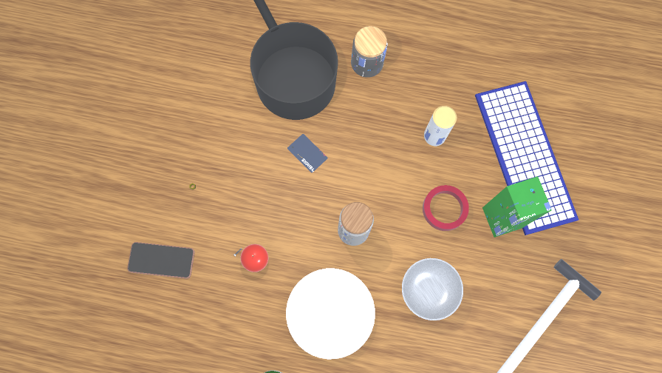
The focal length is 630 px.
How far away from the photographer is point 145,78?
1.54 metres

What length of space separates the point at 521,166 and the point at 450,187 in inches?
7.19

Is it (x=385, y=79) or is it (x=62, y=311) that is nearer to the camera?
(x=62, y=311)

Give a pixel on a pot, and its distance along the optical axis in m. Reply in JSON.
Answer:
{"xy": [293, 67], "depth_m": 1.553}

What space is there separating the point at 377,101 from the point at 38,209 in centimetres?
83.4

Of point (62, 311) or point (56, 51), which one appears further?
point (56, 51)

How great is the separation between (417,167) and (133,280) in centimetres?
70.2

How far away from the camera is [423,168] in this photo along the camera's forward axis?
1.50 m

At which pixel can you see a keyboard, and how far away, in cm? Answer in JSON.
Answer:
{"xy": [525, 149], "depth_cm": 149.6}

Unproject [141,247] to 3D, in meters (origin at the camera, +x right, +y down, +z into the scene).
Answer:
(-0.430, 0.138, 1.434)

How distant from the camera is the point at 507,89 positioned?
1.53 m

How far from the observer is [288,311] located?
4.566 ft

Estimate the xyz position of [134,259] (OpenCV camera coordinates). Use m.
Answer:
(-0.443, 0.164, 1.427)

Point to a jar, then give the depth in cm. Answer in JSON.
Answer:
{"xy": [369, 51], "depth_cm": 143.8}

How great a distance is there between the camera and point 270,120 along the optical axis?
4.996 ft

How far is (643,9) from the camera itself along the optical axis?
63.44 inches

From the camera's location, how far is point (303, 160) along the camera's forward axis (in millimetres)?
1498

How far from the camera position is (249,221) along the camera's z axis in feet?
4.79

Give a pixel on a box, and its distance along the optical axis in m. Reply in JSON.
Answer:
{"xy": [516, 206], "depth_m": 1.270}

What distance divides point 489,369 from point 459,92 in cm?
65.0
